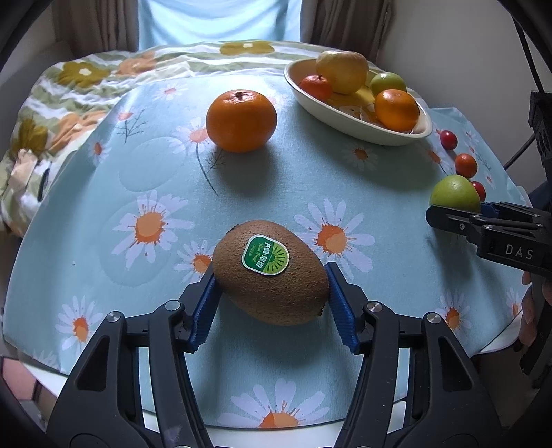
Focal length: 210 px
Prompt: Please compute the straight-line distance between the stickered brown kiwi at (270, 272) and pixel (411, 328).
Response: about 66 mm

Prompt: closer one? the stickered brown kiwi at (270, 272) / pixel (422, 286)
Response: the stickered brown kiwi at (270, 272)

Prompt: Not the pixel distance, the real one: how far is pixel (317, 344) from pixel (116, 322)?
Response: about 106 mm

